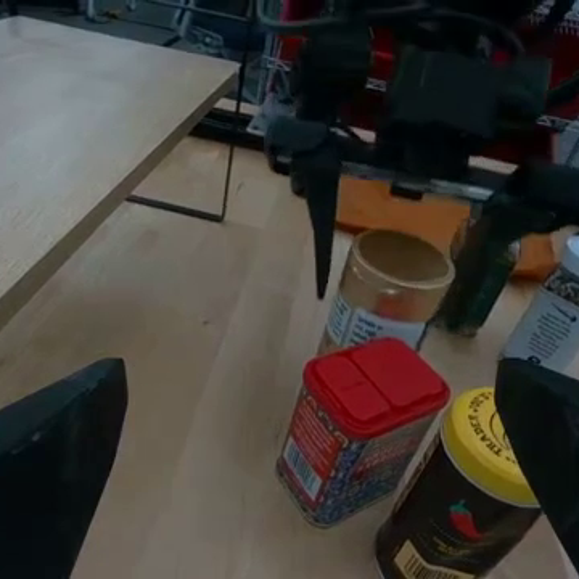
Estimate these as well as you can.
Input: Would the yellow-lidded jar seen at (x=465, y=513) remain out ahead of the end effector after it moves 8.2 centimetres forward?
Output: Nope
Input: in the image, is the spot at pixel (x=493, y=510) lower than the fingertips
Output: Yep
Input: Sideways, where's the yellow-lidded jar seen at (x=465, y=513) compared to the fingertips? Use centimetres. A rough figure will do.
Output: Right: 7 centimetres
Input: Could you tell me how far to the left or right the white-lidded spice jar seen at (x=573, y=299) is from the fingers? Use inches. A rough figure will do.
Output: Right: 8 inches
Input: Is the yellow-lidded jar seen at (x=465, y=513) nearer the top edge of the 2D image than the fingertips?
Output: Nope
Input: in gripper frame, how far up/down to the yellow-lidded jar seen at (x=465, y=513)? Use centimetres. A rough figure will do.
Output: Down: 9 centimetres
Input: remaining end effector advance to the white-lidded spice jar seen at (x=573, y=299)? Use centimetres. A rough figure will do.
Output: 23 centimetres
